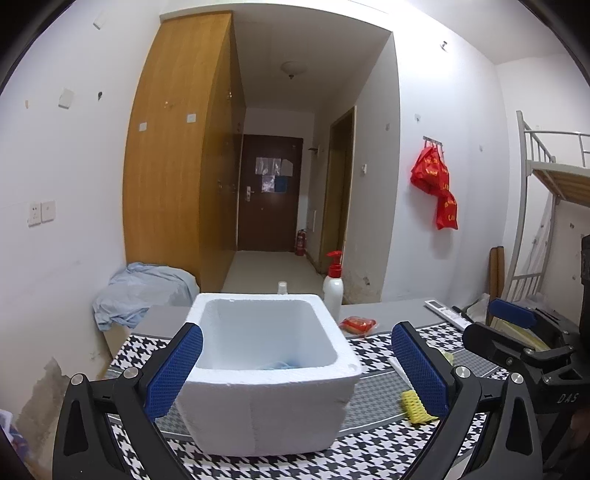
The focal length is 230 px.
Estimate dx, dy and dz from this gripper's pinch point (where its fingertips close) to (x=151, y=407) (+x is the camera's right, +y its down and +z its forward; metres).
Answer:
(-0.051, 0.019, -0.076)

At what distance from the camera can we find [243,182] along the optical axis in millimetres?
3687

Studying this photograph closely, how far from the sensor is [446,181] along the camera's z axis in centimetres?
127.8

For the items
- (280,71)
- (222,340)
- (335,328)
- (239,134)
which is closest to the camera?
(335,328)

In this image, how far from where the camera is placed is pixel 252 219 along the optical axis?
12.728ft

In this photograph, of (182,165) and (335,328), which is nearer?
(335,328)

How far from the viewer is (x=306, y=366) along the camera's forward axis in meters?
0.308

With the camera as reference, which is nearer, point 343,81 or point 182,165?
point 182,165

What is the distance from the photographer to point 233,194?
3.073 metres

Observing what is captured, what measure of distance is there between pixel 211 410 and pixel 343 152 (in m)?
2.972

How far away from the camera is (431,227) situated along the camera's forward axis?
1.479 metres

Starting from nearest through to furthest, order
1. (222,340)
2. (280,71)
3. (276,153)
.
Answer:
(222,340)
(280,71)
(276,153)

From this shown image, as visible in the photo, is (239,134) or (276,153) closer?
(239,134)

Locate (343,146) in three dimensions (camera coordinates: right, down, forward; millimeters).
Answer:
(590, -1386, 2561)

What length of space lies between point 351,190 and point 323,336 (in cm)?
206.0

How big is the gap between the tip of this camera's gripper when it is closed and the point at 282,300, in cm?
19.2

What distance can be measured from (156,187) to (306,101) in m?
2.871

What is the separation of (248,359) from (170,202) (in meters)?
1.285

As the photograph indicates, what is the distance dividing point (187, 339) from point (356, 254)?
2.005m

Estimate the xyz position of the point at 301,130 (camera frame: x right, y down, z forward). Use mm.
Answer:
(91, -2233, 3579)

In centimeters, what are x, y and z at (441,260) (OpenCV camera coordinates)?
(118.1, 2.5, 157.7)

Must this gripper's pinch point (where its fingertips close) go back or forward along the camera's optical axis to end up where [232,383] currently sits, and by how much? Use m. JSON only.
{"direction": "forward", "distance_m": 0.028}

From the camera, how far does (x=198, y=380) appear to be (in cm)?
15.4

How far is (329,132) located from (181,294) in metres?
2.687

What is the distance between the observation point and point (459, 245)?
158.0 cm

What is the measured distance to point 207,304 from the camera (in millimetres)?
286

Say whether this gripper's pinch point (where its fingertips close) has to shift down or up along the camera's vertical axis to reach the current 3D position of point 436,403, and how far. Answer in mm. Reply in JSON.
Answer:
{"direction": "down", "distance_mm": 20}
